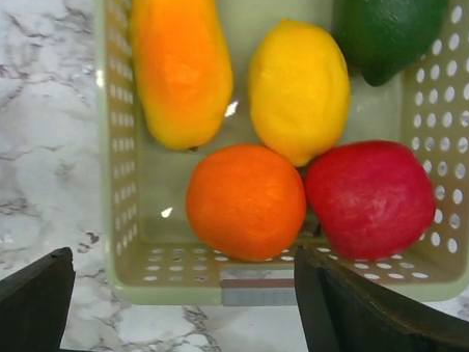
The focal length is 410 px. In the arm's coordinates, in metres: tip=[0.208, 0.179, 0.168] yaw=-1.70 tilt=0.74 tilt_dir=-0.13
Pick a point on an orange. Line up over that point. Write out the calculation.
Orange: pixel (245, 193)
Where the gripper would land: (192, 218)
Gap right in the picture ≈ 0.030 m
Gap up in the picture ≈ 0.016 m
Picture right, in the arm's axes = (cos(yaw), sin(yaw)) = (cos(-1.70), sin(-1.70)) = (-0.129, -0.992)
Picture up, in the arm's axes = (-sin(yaw), cos(yaw)) = (0.992, -0.129)
Move = gap right × picture right + gap up × picture up = 0.030 × (-0.129, -0.992) + 0.016 × (0.992, -0.129) = (0.012, -0.032) m
Target = tip + move = (0.208, 0.179) + (0.012, -0.032) = (0.220, 0.147) m
Length of the move = √(0.012² + (-0.032)²) = 0.034 m
Lined up to begin with (within 0.02 m)? 0.034 ≥ 0.02, so no
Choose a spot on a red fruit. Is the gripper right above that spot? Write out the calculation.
Red fruit: pixel (369, 190)
Where the gripper would land: (192, 218)
Gap right in the picture ≈ 0.102 m
Gap up in the picture ≈ 0.016 m
Picture right, in the arm's axes = (cos(yaw), sin(yaw)) = (cos(-1.70), sin(-1.70)) = (-0.129, -0.992)
Picture up, in the arm's axes = (-sin(yaw), cos(yaw)) = (0.992, -0.129)
Move = gap right × picture right + gap up × picture up = 0.102 × (-0.129, -0.992) + 0.016 × (0.992, -0.129) = (0.003, -0.103) m
Target = tip + move = (0.208, 0.179) + (0.003, -0.103) = (0.211, 0.076) m
Length of the move = √(0.003² + (-0.103)²) = 0.103 m
Lined up (within 0.02 m)? 0.103 ≥ 0.02, so no
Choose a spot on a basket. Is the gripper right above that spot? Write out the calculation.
Basket: pixel (437, 107)
Where the gripper would land: (192, 218)
Gap right in the picture ≈ 0.154 m
Gap up in the picture ≈ 0.065 m
Picture right, in the arm's axes = (cos(yaw), sin(yaw)) = (cos(-1.70), sin(-1.70)) = (-0.129, -0.992)
Picture up, in the arm's axes = (-sin(yaw), cos(yaw)) = (0.992, -0.129)
Move = gap right × picture right + gap up × picture up = 0.154 × (-0.129, -0.992) + 0.065 × (0.992, -0.129) = (0.045, -0.161) m
Target = tip + move = (0.208, 0.179) + (0.045, -0.161) = (0.253, 0.018) m
Length of the move = √(0.045² + (-0.161)²) = 0.167 m
Lined up (within 0.02 m)? 0.167 ≥ 0.02, so no
